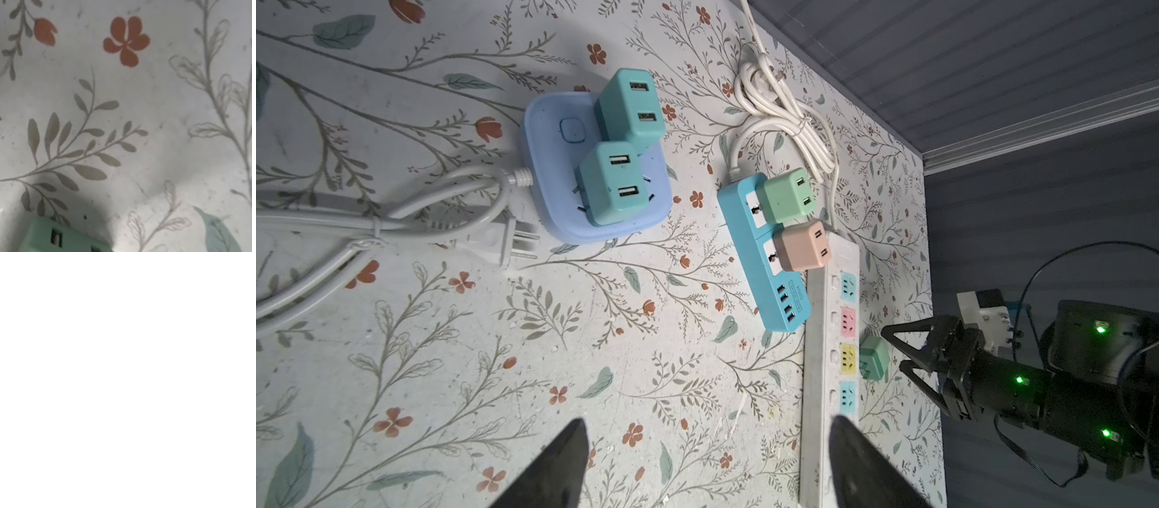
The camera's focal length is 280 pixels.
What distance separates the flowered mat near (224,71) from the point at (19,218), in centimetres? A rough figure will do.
Just about 10 cm.
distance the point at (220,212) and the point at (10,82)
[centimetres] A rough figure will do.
10 cm or so.
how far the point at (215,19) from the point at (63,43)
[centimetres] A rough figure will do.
Estimated: 6 cm.
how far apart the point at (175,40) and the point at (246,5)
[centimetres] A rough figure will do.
Somewhere around 3 cm.
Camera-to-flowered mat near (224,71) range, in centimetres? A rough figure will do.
It's about 12 cm away.
